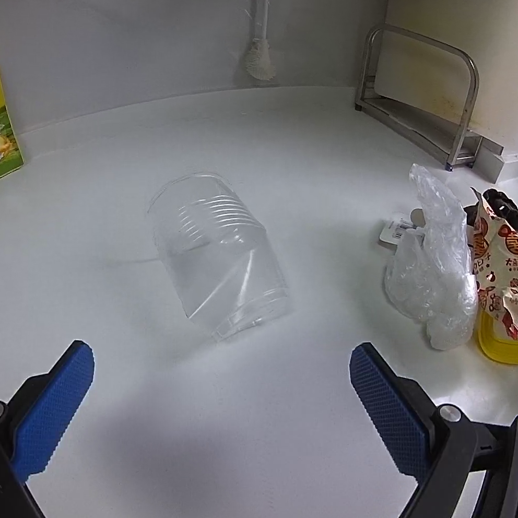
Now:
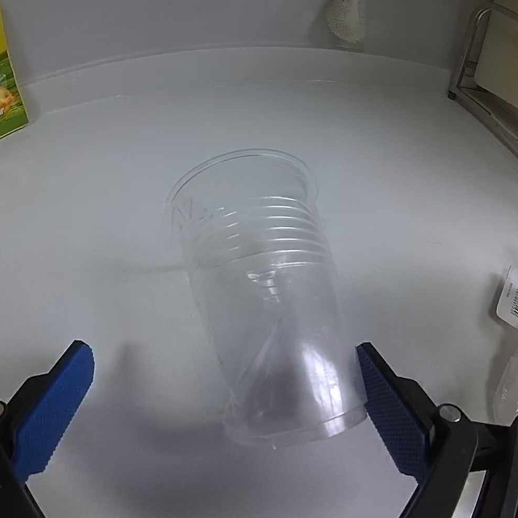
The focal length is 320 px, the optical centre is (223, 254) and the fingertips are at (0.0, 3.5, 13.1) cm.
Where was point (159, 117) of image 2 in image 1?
[128, 154]
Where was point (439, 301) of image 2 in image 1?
[336, 239]
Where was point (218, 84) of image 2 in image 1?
[169, 125]
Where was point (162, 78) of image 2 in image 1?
[126, 124]
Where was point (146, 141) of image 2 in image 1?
[121, 171]
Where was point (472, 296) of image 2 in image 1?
[363, 233]
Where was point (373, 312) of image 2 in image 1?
[296, 258]
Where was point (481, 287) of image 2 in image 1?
[370, 227]
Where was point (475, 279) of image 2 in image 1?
[366, 223]
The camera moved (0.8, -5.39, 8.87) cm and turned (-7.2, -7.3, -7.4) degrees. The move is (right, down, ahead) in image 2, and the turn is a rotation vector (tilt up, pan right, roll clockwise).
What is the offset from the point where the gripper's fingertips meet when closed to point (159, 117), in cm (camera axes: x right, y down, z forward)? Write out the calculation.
Match in image 1: (128, 154)
Lens distortion: too large to triangulate
Depth by eye ≈ 25.6 cm
Right of the camera ≈ -5.5 cm
Down from the camera ≈ -11.9 cm
Offset = (right, down, depth) − fingertips = (-5.5, -11.9, 25.6) − (0.0, 3.5, 13.1) = (-5.5, -15.4, 12.5) cm
If I closed now, would that point be between the fingertips? no
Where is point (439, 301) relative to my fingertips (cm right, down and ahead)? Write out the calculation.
Match in image 1: (336, 239)
Lens distortion: too large to triangulate
Depth by eye ≈ 14.5 cm
Right of the camera ≈ 11.8 cm
Down from the camera ≈ 2.6 cm
Offset = (right, down, depth) − fingertips = (11.8, 2.6, 14.5) − (0.0, 3.5, 13.1) = (11.8, -0.9, 1.4) cm
If I closed now, would that point be between the fingertips? no
